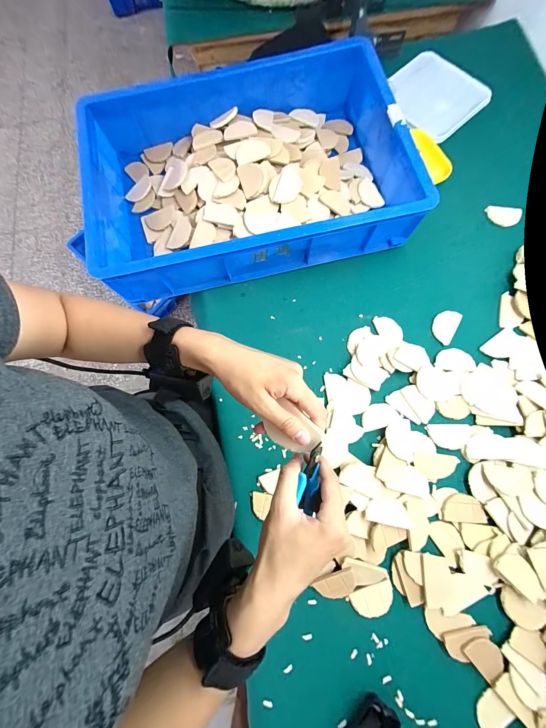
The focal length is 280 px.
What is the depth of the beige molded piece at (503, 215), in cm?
59.3
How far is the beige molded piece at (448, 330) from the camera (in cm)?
54.1
